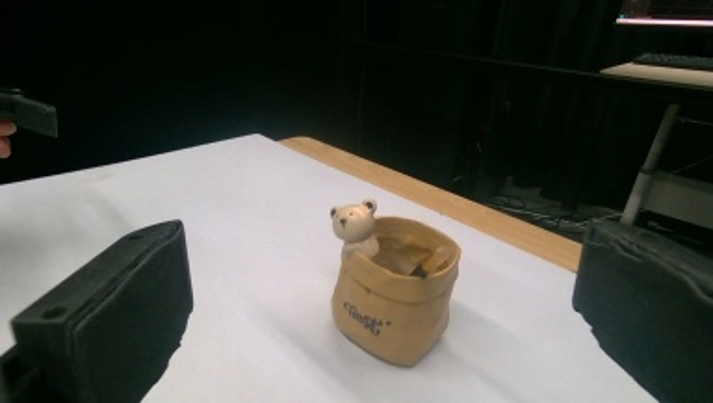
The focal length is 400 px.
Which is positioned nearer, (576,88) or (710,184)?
(576,88)

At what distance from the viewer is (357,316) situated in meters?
0.270

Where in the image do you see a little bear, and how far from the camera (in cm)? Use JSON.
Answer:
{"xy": [353, 223], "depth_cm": 25.2}

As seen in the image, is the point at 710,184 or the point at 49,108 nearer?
the point at 49,108

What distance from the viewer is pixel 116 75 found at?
875 mm

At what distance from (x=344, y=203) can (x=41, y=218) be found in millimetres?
336

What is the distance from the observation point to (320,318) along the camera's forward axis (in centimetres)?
31.1

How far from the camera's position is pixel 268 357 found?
27.4 cm

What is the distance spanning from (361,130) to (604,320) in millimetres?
1647

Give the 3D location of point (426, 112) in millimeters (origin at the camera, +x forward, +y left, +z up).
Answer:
(1687, -287, 369)

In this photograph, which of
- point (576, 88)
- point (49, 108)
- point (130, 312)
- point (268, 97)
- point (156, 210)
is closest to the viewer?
point (130, 312)

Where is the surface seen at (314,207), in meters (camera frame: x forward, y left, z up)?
(0.482, 0.050, -0.007)

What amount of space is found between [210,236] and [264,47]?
37.44 inches

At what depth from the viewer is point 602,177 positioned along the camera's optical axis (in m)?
1.881

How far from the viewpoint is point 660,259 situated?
69mm

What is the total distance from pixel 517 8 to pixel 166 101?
1460 mm

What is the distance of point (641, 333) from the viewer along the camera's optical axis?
72mm

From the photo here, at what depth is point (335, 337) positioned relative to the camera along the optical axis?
295 mm
